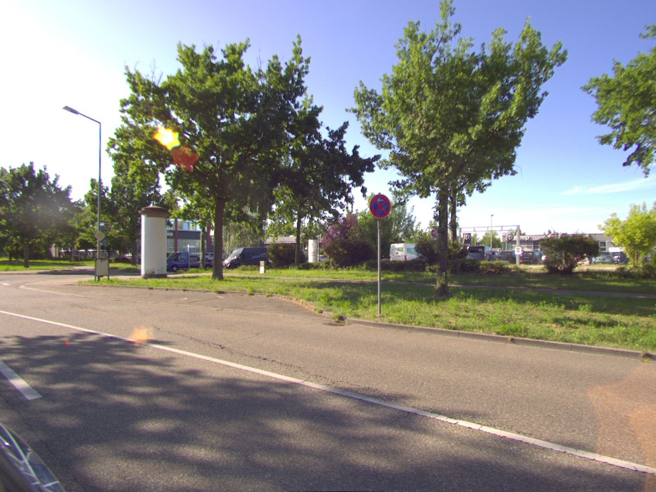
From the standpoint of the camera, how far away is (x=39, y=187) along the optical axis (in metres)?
42.5

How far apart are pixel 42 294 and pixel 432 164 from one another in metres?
16.3

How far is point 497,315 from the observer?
8670mm

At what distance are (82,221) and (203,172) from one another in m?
44.8

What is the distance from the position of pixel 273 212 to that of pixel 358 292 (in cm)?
581

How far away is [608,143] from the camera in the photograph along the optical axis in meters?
16.4

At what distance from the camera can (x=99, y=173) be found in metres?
22.0

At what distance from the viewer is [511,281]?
17.7 meters

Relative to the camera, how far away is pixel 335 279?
22516 millimetres

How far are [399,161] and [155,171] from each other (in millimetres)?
10609

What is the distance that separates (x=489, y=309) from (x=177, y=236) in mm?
67537

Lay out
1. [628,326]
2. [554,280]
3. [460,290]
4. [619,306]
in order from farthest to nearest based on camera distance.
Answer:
[554,280], [460,290], [619,306], [628,326]

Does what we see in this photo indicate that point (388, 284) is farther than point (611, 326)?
Yes

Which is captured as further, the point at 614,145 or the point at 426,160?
the point at 614,145

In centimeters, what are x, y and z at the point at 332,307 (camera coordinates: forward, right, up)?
(1192, 14, -173)

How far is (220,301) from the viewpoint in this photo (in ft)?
46.9

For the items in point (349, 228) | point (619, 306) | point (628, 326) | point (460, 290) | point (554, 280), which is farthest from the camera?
point (349, 228)

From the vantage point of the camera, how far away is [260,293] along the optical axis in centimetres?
1554

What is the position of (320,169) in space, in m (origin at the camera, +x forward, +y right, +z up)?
(22.75, -0.38, 4.15)

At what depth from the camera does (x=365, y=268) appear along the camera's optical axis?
25274 millimetres

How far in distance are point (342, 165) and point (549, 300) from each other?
10.4 m

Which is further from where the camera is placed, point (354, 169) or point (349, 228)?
point (349, 228)

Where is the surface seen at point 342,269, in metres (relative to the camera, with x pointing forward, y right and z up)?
(27.30, 0.96, -1.49)
